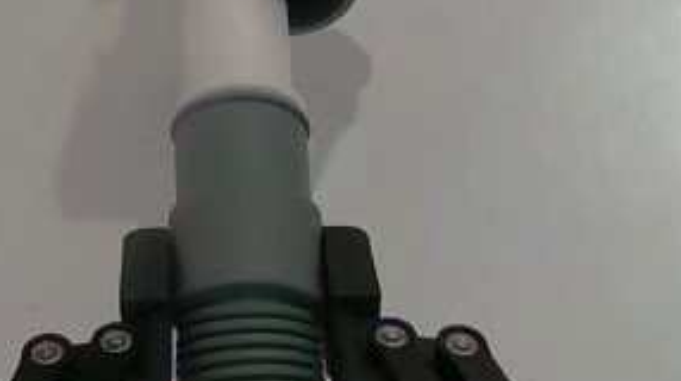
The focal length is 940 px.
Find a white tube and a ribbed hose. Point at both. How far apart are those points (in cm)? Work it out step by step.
White tube: pixel (232, 17), depth ≈ 18.0 cm
Ribbed hose: pixel (248, 353), depth ≈ 14.9 cm
Difference across the image ≈ 5.8 cm
Depth difference = 18.0 - 14.9 = 3.1 cm
Total distance = √(difference across the image² + depth difference²) = √(5.8² + 3.1²) = 6.6 cm
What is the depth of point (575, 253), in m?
0.290
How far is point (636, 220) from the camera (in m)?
0.290
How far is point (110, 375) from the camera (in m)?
0.143
